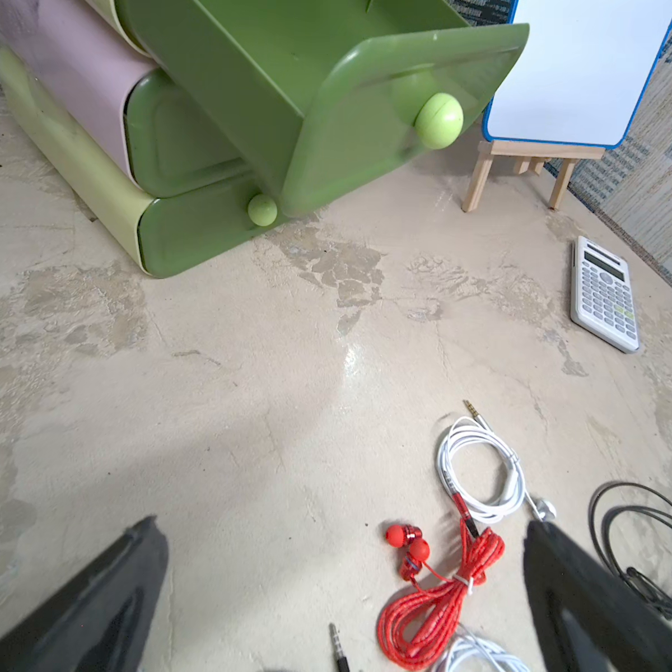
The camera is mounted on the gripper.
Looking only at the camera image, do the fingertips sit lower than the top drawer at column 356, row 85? Yes
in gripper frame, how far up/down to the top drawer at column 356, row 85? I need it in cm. Up: 10 cm
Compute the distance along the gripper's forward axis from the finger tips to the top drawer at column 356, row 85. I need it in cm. 8 cm
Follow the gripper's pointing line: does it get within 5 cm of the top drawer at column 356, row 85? No
